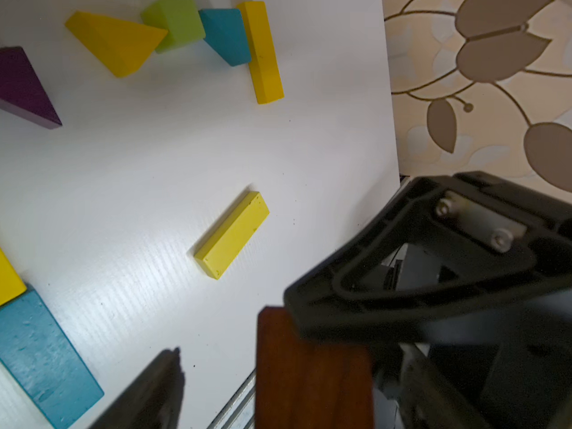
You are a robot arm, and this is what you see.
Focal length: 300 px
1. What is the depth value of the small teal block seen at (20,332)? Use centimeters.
17.4 cm.
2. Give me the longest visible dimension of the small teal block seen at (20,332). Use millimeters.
87 mm.
